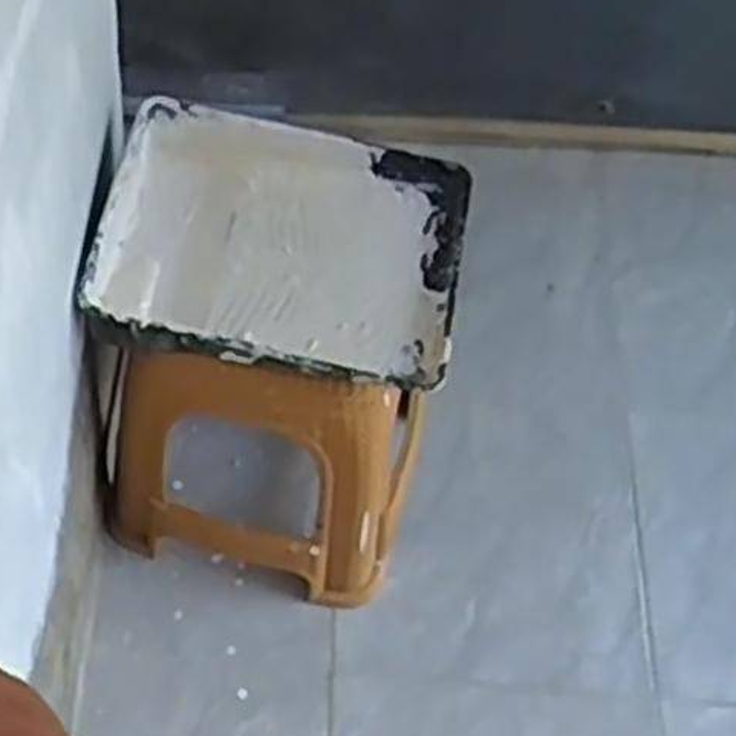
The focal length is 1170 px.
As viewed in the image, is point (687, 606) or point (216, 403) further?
point (687, 606)

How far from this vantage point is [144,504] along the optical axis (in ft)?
4.511

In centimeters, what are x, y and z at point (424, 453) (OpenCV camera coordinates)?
(6.6, 10.5, 146.4)

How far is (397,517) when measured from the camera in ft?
4.785

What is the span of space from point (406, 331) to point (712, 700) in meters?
0.645

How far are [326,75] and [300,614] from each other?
73.9 centimetres

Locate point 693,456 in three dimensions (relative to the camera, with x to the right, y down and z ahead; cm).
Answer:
(42.6, 11.8, 163.8)

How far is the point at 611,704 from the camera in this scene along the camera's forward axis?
1452mm

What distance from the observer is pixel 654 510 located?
5.217 feet

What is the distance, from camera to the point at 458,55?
1690 mm

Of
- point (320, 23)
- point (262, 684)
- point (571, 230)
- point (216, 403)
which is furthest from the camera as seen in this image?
point (571, 230)

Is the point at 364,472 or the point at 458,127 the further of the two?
the point at 458,127

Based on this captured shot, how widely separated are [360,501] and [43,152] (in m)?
0.572

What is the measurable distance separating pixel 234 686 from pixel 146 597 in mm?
154

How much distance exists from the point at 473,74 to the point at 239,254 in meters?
0.709

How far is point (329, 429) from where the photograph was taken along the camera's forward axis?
1.171 m

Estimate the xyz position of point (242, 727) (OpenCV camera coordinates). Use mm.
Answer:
(-150, 423, 1377)

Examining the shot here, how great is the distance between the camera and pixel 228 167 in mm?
1171

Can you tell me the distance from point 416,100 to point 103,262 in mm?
746

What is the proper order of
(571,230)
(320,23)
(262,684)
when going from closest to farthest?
(262,684)
(320,23)
(571,230)

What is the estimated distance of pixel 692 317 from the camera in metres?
1.732

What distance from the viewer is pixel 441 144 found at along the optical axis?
1.758 metres
